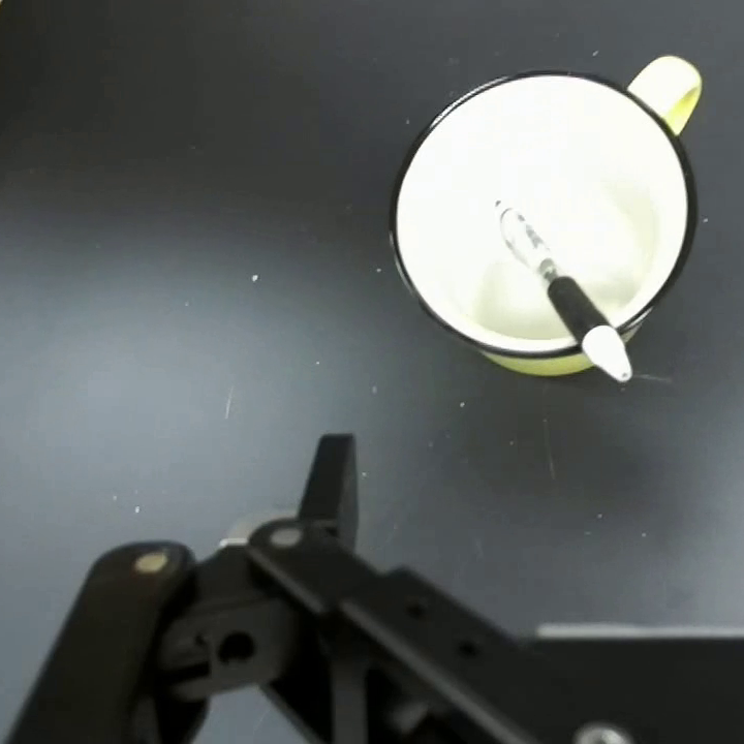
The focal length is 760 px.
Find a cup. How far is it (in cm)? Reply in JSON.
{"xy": [554, 143], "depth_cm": 25.3}
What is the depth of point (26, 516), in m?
0.36
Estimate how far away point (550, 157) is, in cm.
25.6
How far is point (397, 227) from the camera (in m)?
0.25
